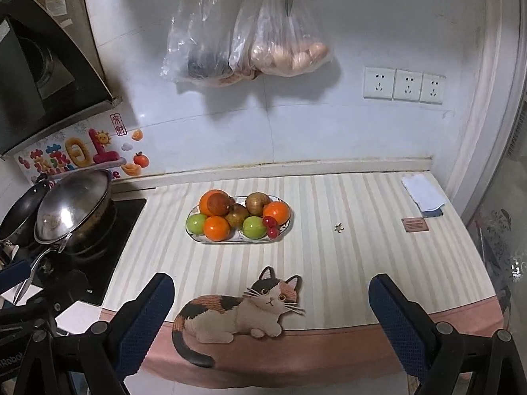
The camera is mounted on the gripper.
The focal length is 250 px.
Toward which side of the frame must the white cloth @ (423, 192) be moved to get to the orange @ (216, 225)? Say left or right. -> left
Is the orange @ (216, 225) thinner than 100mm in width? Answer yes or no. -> yes
